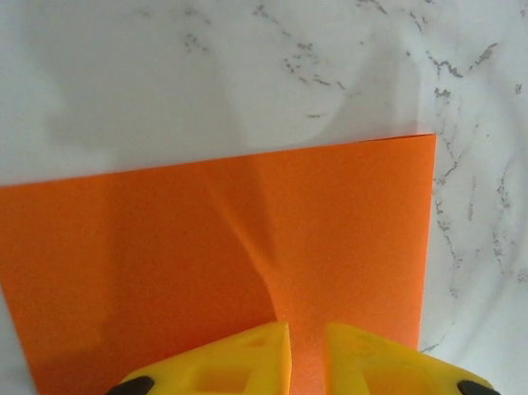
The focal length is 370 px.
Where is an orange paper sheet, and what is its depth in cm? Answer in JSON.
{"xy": [131, 269], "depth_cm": 6.6}
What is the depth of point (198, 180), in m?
0.07
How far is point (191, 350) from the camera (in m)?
0.08
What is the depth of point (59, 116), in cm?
5.5
